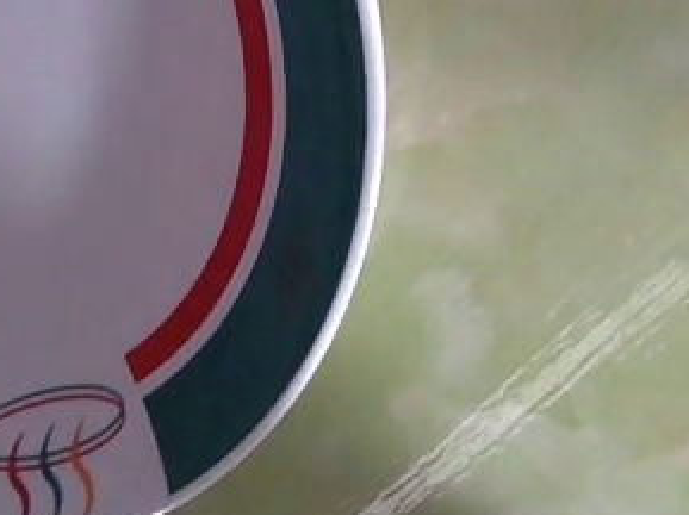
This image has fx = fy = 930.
### From this vantage point, how far off is the point at [261, 320]?
[A] 1.7 in
[B] 6.7 in
[C] 3.4 in
B

### Less than 20 in from the camera: is that where the point at [404, 94] is?
[A] Yes
[B] No
A

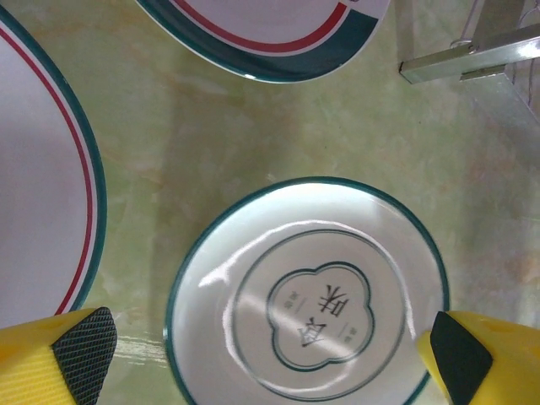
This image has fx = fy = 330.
### From this vantage point, how far off is the point at [348, 310]?
[A] 4.7 in
[B] 8.9 in
B

### Less than 2 in from the camera: is that where the point at [466, 368] is?
[A] Yes
[B] No
B

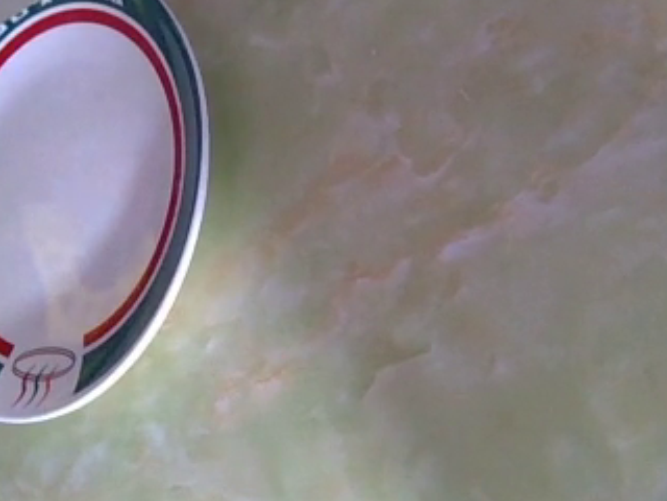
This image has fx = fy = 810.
### From this vantage point, how far off is the point at [407, 391]?
[A] 9.7 in
[B] 13.9 in
A

### Less than 20 in from the camera: is that where the point at [470, 61] is?
[A] Yes
[B] No
A

